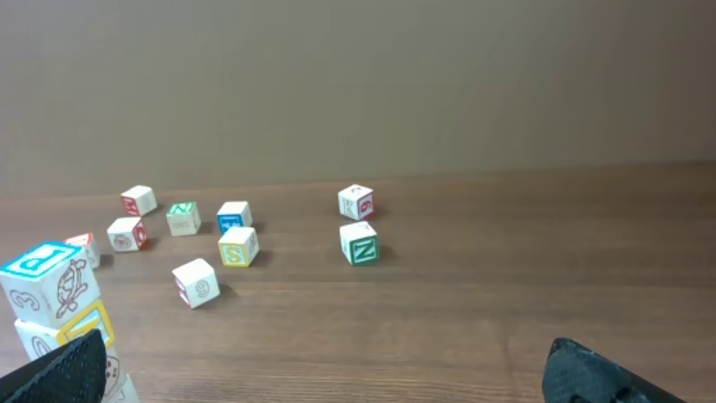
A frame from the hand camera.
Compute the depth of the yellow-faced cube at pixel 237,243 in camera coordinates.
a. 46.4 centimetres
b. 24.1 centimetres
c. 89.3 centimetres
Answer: a
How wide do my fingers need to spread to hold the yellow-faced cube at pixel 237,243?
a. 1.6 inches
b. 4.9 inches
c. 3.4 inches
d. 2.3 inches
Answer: a
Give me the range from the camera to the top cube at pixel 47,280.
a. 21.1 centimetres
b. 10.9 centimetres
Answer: a
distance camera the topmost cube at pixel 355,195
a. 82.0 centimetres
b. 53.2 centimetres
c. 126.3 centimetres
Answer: b
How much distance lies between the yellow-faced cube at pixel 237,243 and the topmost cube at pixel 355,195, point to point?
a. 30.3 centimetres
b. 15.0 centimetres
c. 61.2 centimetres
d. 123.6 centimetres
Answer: b
